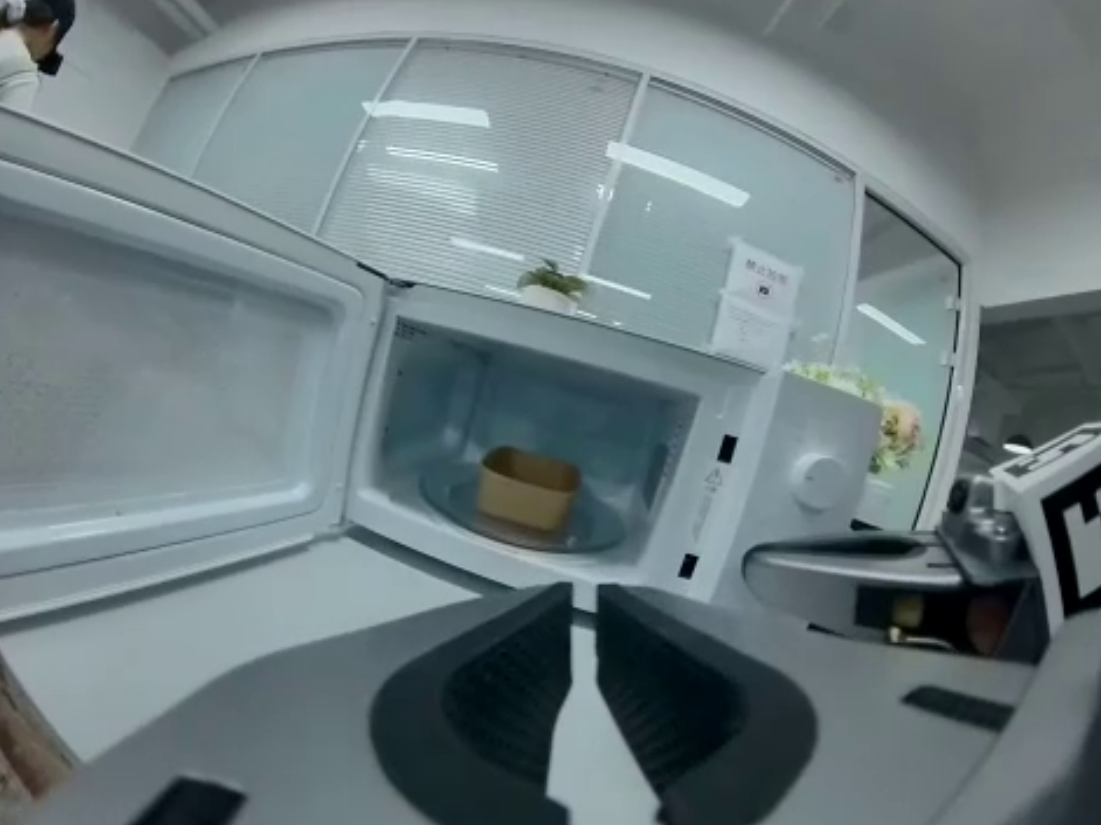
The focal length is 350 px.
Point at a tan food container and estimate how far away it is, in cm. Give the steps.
Position in the image: (522, 487)
Opposite edges: (480, 476), (573, 502)
Span in pixels = sqrt((573 - 480)^2 + (502 - 476)^2) = 97 px
Actual span ≈ 9.8 cm
Distance from the camera = focal length * actual span / span in pixels = 350 * 9.8 / 97 = 35.4 cm
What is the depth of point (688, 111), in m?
1.198
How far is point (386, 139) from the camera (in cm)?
112.9
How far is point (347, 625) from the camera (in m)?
0.201
